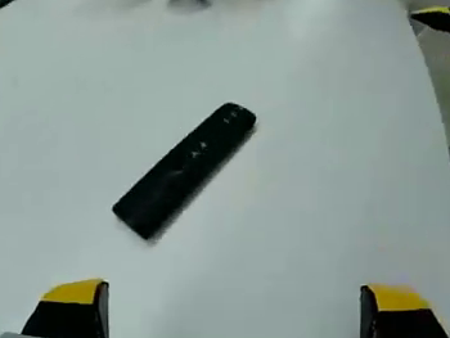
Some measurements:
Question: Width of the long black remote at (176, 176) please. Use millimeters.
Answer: ~38 millimeters.

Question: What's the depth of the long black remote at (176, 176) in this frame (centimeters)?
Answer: ~20.6 centimeters.

